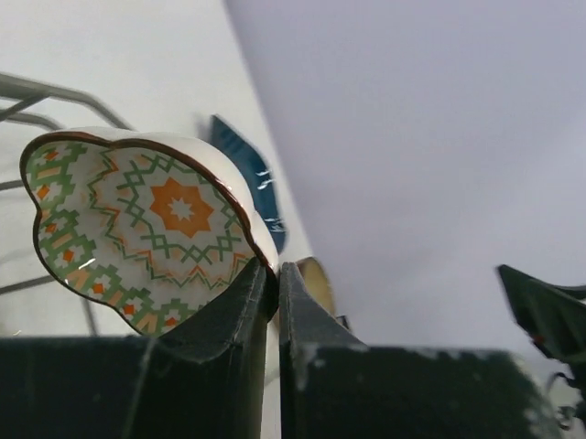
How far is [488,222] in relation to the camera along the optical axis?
0.767 metres

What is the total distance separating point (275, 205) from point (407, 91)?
33.7 centimetres

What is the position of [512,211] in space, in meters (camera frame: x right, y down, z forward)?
(0.416, -0.015, 0.751)

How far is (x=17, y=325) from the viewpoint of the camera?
241 millimetres

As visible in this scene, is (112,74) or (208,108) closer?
(112,74)

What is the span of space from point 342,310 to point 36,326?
0.715m

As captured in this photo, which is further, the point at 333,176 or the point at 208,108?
the point at 333,176

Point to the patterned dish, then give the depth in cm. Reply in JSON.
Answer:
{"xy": [146, 223], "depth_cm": 16.8}

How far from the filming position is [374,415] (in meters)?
0.029

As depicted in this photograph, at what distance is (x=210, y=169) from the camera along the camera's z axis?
0.434ft

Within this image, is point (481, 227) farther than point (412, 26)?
Yes

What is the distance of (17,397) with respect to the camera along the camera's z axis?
3.0cm

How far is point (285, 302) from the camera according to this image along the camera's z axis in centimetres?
10.0

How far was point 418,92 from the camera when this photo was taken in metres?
0.723

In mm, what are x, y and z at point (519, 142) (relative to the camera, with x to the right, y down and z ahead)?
(407, -139, 712)

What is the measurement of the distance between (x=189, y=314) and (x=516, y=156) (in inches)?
28.71

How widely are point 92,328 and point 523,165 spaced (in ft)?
2.419

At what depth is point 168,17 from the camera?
0.513 metres
